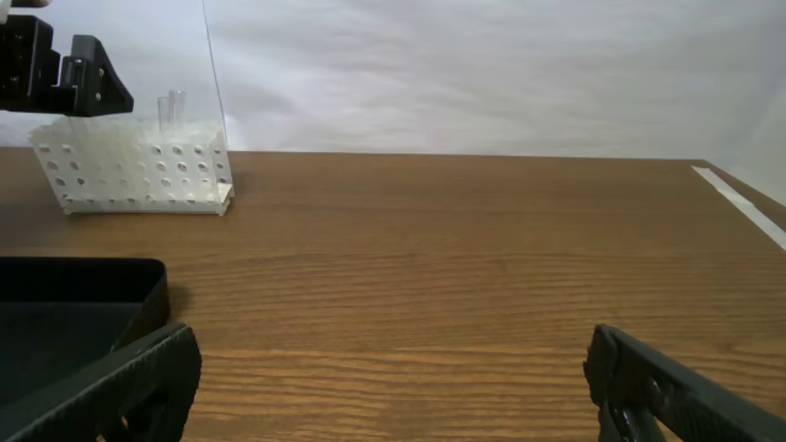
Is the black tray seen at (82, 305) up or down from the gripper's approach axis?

down

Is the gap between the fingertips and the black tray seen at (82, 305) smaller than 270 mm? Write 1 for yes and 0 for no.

0

